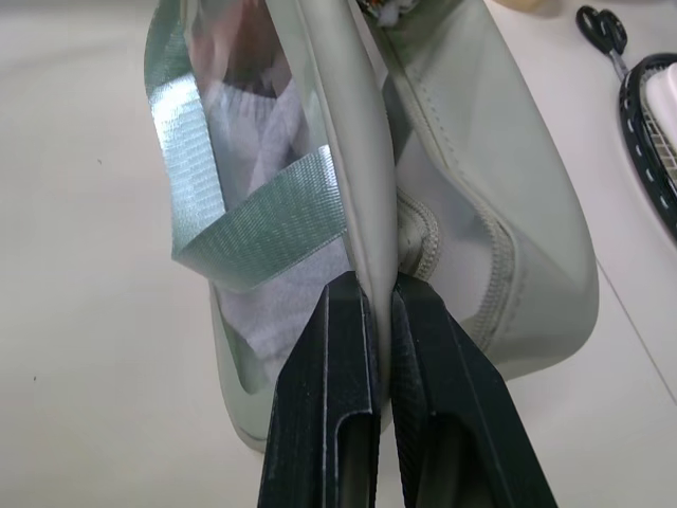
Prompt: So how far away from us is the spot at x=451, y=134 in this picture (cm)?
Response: about 11.2 centimeters

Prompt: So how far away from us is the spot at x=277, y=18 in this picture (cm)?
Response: about 9.3 centimeters

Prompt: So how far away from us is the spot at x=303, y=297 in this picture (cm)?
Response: about 12.1 centimeters

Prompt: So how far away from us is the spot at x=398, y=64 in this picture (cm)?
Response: about 12.2 centimeters

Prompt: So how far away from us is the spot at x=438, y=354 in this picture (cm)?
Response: about 6.6 centimeters

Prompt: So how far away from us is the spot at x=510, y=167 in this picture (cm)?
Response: about 10.8 centimeters

